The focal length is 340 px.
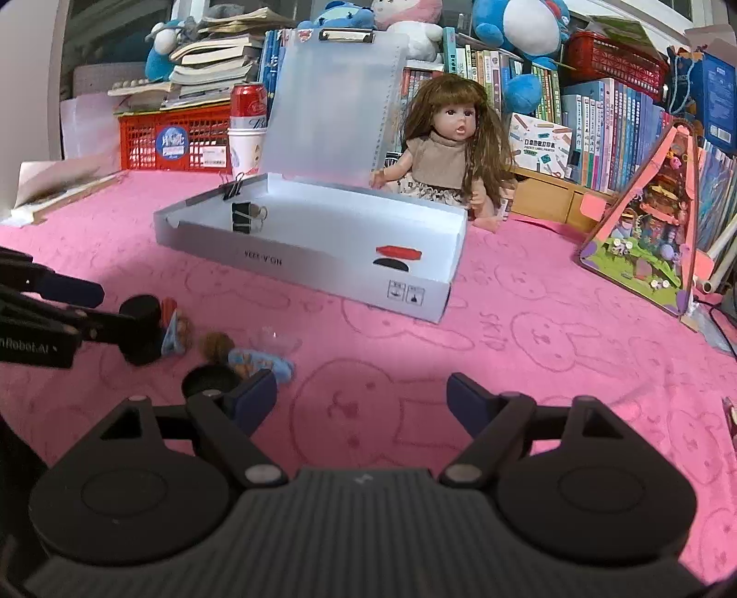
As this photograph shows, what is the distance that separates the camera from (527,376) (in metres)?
0.213

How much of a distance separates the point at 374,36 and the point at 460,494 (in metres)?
0.640

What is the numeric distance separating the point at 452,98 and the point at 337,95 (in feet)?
0.673

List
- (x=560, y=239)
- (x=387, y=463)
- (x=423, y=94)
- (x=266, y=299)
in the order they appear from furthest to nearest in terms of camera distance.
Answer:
(x=560, y=239), (x=423, y=94), (x=266, y=299), (x=387, y=463)

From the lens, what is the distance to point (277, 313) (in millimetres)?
244

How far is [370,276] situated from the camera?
0.252m

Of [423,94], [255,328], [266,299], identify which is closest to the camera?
[255,328]

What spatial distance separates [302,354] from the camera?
0.694 ft

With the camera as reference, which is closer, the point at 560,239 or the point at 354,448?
the point at 354,448

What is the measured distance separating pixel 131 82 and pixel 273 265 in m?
0.793

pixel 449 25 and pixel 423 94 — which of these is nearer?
pixel 423 94

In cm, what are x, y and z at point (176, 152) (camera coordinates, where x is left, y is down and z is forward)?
(41.4, -31.0, 62.7)

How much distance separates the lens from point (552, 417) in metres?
0.081

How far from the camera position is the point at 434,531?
42 millimetres

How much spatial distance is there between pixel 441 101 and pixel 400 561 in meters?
0.515

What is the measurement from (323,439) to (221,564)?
0.433 ft

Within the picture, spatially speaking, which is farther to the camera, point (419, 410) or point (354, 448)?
point (419, 410)

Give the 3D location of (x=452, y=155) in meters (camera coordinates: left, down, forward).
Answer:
(-0.133, -0.211, 0.484)

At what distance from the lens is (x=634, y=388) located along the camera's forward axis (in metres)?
0.204

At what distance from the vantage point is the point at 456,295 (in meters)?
0.299

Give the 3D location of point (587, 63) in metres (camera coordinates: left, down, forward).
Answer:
(-0.429, -0.443, 0.442)

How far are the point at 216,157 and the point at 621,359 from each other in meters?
0.731

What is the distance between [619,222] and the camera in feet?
1.169
